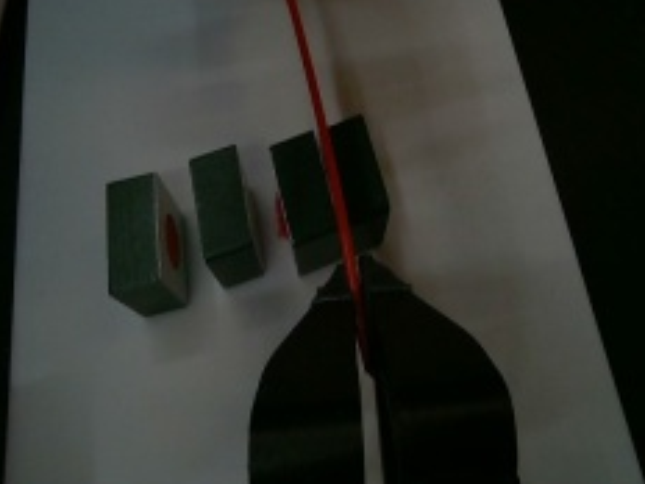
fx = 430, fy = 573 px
Seen from the camera, the sushi lies at a depth of 7 inches.
Seen from the camera, the white board lies at a depth of 9 inches.
